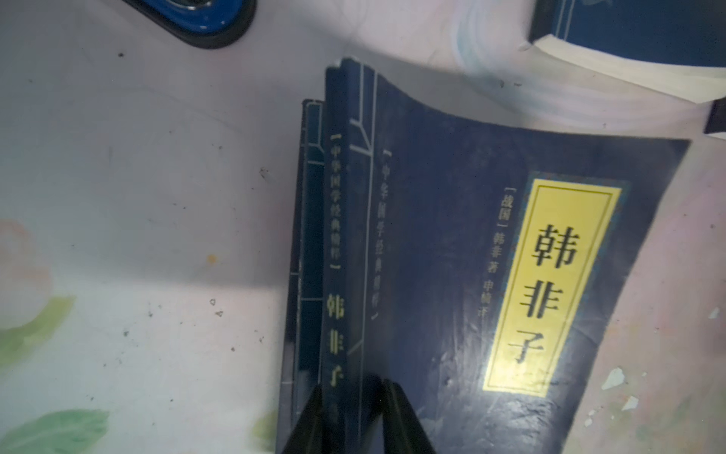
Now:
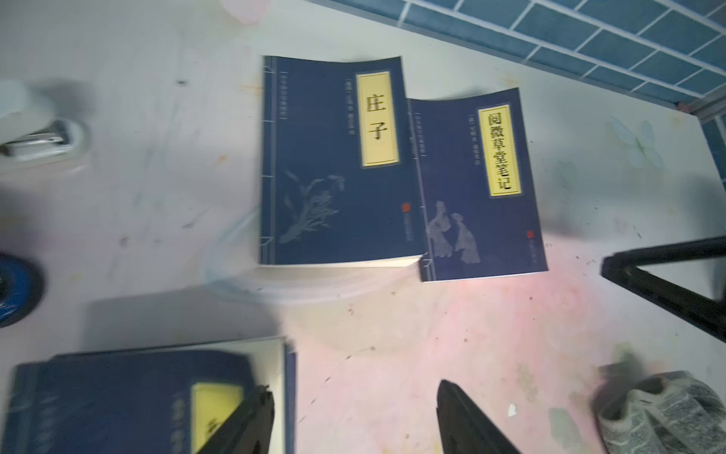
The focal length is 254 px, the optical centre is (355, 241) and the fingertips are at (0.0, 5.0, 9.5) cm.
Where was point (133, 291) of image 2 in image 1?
[366, 39]
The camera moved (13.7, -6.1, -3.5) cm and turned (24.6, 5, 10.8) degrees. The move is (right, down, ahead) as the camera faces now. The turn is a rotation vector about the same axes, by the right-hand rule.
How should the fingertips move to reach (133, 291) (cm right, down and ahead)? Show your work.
Same point in image 1: (366, 39)
Lens distortion: small
Corrected for the turn = (366, 39) rotated by (-24.6, -5, -10.8) degrees = (322, 180)
Parallax in x = 322 - 133 = 189 px
Pixels from centre = 322 - 355 = -33 px
Depth = (focal length * move right - pixels from centre * move ahead) / parallax = (254 * 13.7 - (-33) * (-3.5)) / 189 = (3479.8 - 115.5) / 189 = 3364.3 / 189 = 17.8 cm
Right of the camera ~ -15.5 cm
Down from the camera ~ 3.2 cm
Offset = (right, down, depth) - fingertips = (-15.5, 3.2, 17.8) - (0.0, 5.0, 9.5) = (-15.5, -1.8, 8.3) cm
Between the fingers? no
